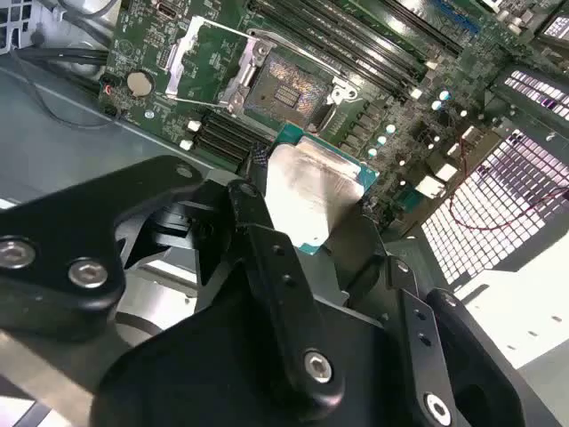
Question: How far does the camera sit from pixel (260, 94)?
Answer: 29.6 cm.

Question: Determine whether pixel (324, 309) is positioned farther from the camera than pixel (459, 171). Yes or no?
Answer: No.

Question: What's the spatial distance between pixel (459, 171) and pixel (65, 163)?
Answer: 31.2 cm.

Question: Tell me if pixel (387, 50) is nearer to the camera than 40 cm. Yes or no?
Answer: Yes.

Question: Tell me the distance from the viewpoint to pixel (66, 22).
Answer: 28.6 cm.

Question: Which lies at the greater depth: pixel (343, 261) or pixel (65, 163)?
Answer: Pixel (65, 163).

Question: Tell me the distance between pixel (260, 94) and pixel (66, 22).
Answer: 16.9 cm.

